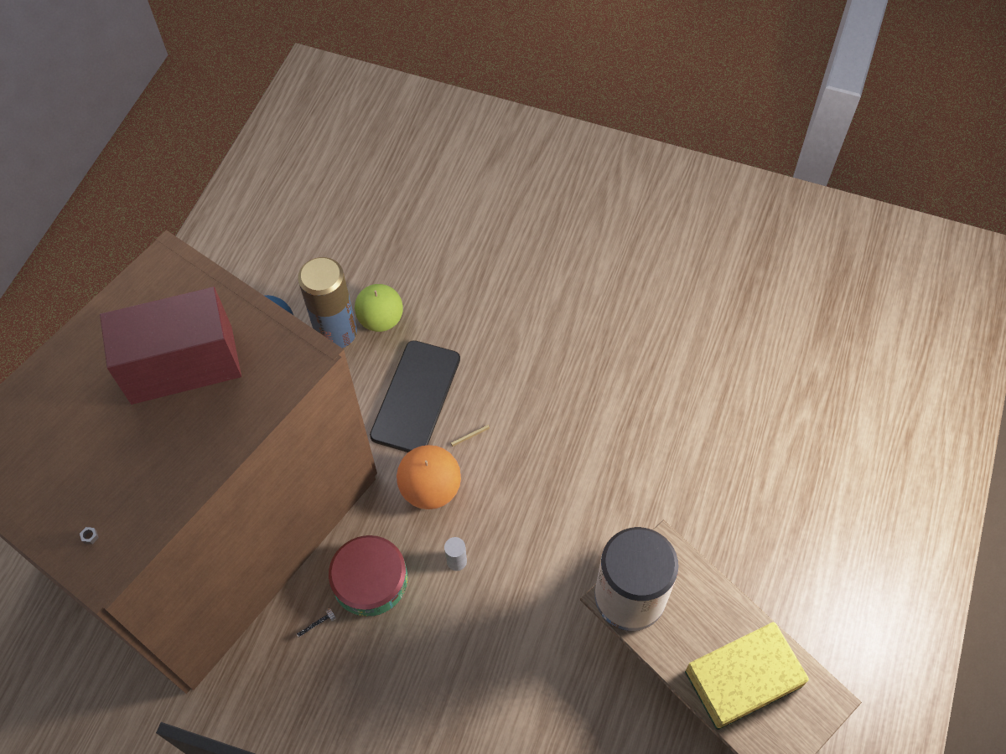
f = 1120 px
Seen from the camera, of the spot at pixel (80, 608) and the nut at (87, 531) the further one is the spot at pixel (80, 608).
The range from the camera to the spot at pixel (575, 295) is 1.4 m.
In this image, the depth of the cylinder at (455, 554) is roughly 1.2 m.
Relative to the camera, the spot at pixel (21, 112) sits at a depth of 2.4 m.
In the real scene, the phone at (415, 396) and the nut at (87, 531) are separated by 0.5 m, point to point.
